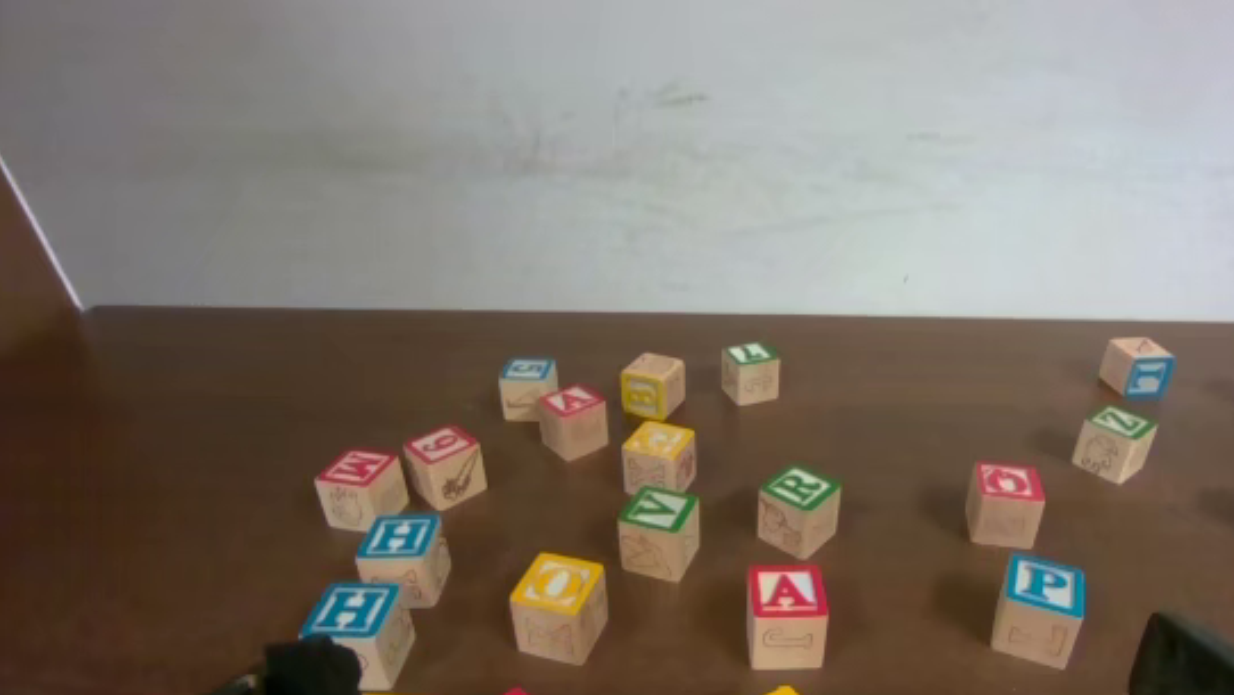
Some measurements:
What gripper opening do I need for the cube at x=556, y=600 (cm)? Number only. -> 4.2
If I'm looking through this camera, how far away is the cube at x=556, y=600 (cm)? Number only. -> 29.6
